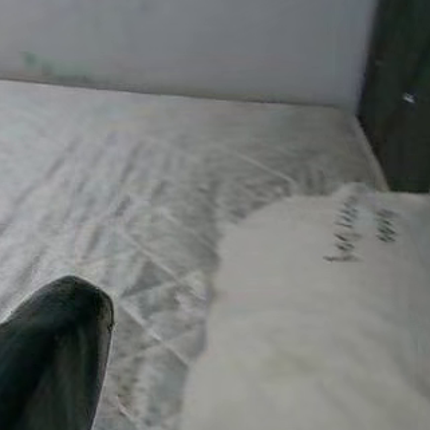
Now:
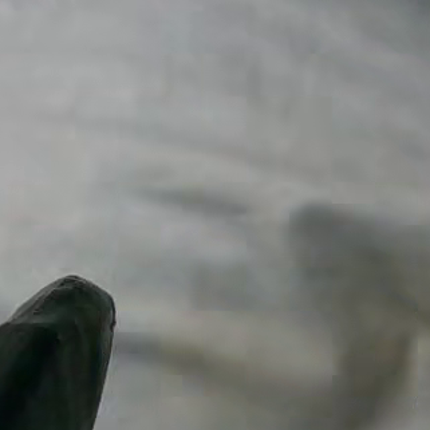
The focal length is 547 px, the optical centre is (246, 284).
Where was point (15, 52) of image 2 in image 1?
[239, 390]
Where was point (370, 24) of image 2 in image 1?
out of view
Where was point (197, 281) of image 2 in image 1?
out of view
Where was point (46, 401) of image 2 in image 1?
on the gripper
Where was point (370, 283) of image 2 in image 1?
out of view
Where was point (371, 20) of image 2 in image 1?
out of view
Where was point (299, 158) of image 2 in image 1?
out of view
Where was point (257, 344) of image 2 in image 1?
out of view
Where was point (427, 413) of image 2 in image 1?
out of view
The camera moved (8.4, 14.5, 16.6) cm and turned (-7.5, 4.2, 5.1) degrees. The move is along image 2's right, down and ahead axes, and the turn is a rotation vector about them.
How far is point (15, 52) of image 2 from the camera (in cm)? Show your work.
In image 1: (239, 390)
Lens distortion: small
Corrected for the turn = (239, 390) rotated by (7.5, -4.2, -5.1) degrees = (205, 319)
Disparity in y = 319 − 52 = 267 px
Pixels from centre = 319 − 284 = 35 px
Depth = (focal length × move down − pixels from centre × move ahead) ÷ disparity = (547 × 14.5 − 35 × 16.6) ÷ 267 = (7931.5 − 581) ÷ 267 = 7350.5 ÷ 267 = 27.5 cm
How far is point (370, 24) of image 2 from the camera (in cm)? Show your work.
In image 1: out of view, so can't triangulate
Depth by eye ≈ 21.6 cm
